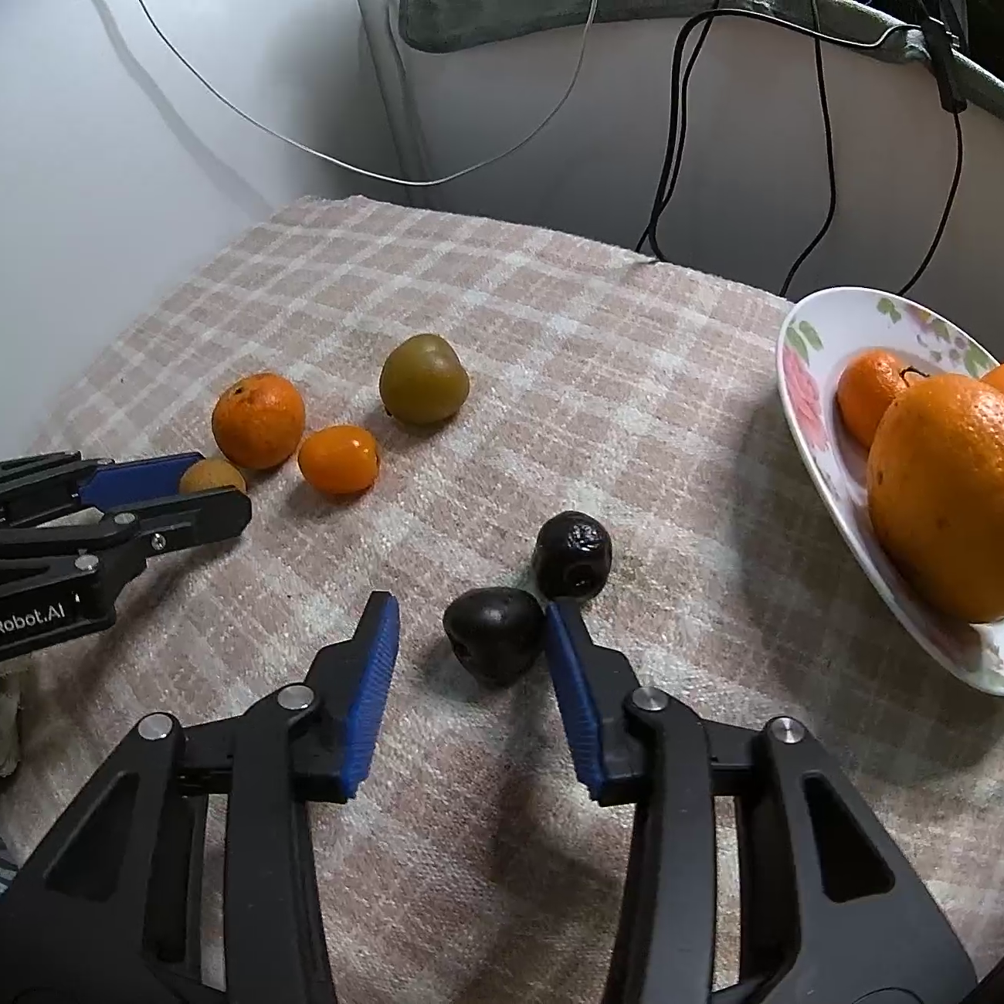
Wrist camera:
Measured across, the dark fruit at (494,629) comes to 0.025 m.
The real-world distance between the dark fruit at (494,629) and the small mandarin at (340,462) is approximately 0.076 m.
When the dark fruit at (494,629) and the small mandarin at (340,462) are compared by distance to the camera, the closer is the dark fruit.
